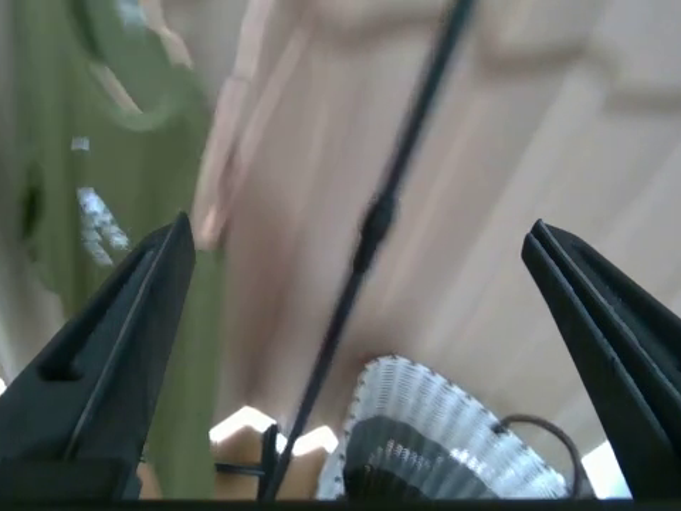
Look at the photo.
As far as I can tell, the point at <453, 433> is 86.7 cm from the camera.
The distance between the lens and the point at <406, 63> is 55.6 cm.
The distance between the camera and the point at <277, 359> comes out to 97.2 cm.
